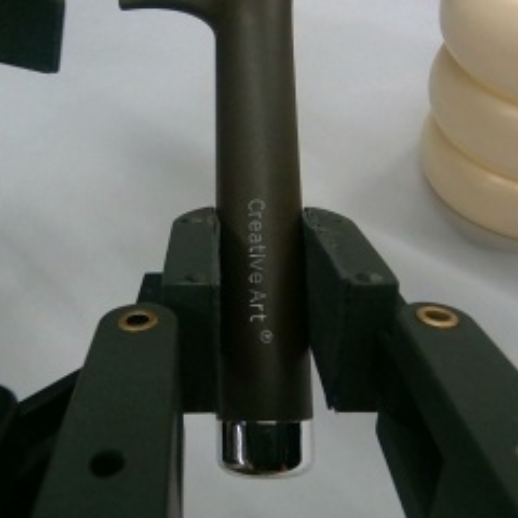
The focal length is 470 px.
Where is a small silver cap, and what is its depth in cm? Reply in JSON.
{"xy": [266, 447], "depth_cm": 7.9}
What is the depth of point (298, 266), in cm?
8.5
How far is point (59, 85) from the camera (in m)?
0.357
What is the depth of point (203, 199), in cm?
25.7
